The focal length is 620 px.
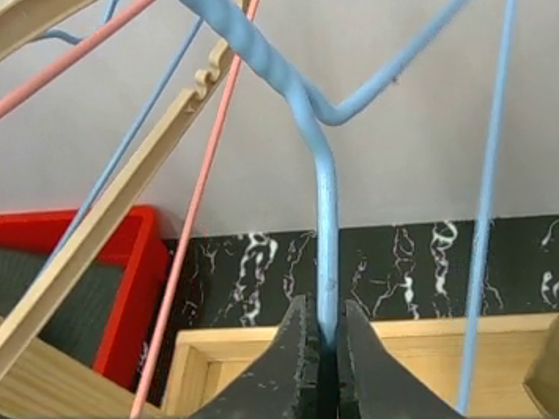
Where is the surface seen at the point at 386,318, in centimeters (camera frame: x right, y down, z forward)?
(11.0, 11.3, 62.3)

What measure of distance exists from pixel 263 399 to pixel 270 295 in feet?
1.98

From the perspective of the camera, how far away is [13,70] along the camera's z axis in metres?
0.58

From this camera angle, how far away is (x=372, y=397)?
0.277 feet

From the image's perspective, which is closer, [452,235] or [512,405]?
[512,405]

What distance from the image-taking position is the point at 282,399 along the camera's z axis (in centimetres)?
8.6

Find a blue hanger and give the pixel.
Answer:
(325, 196)

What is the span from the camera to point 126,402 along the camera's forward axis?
0.48 metres

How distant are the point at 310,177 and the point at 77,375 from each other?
0.31m

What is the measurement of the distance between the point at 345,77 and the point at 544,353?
12.73 inches

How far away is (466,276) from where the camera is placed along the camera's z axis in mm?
620

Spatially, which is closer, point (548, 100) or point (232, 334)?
point (548, 100)

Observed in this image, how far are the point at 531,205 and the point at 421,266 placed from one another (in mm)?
133

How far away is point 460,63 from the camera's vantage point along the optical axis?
496 millimetres

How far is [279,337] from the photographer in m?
0.12

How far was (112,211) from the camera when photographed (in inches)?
10.70

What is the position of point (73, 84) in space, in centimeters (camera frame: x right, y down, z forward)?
(-18.5, -11.3, 58.1)

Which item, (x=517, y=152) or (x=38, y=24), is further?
(x=517, y=152)
